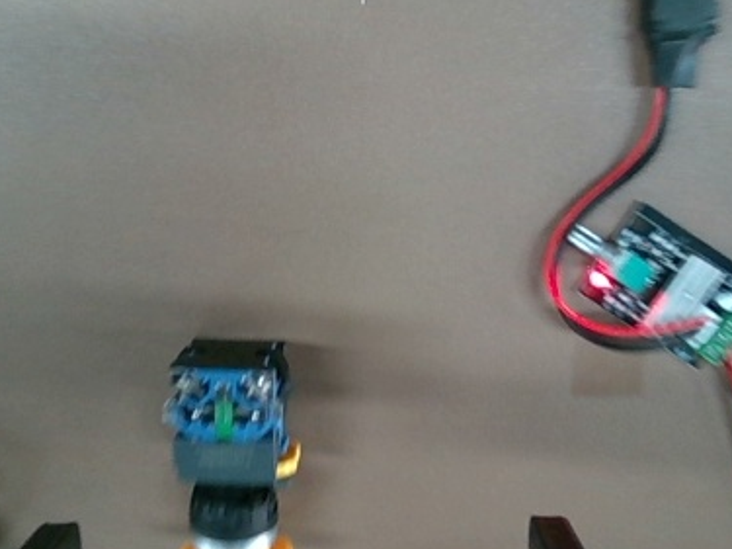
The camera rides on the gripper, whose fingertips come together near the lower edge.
(1) In image terms, is the yellow button at (229, 458) left of the end effector? Yes or no?
Solution: Yes.
(2) Question for the scene: gripper goes 30 millimetres ahead in its facing direction — is the yellow button at (229, 458) still beyond it? Yes or no?
Solution: Yes.
